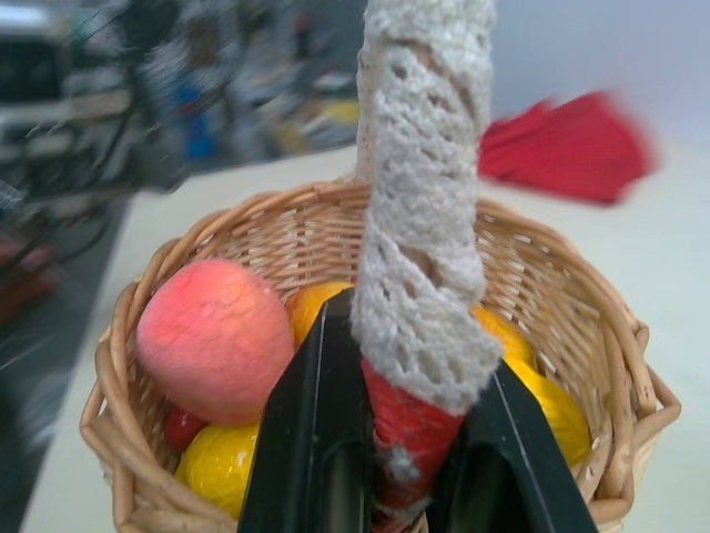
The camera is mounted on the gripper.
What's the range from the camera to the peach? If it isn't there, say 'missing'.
0.156 metres

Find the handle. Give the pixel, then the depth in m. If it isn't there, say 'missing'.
(413, 416), 0.058 metres

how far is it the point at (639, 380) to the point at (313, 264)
0.182 metres

